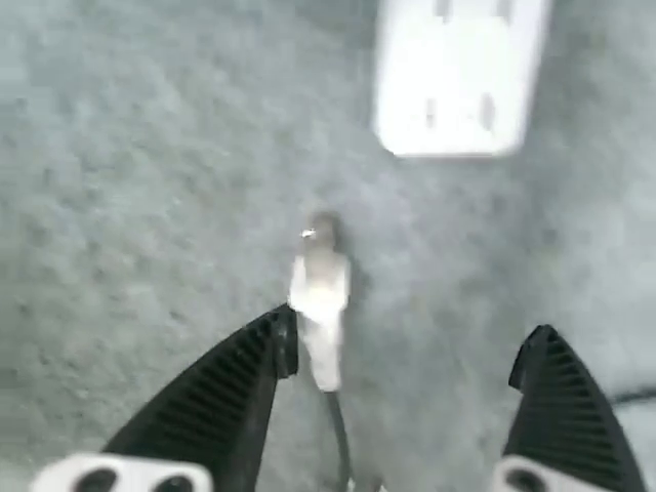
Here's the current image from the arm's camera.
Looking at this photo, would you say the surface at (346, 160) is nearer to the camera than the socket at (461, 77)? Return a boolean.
false
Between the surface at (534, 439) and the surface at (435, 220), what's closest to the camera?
the surface at (534, 439)
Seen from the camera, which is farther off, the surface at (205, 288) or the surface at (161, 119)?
the surface at (205, 288)
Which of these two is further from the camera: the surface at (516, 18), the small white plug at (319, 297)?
the small white plug at (319, 297)
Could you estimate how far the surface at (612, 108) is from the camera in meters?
approximately 0.121 m
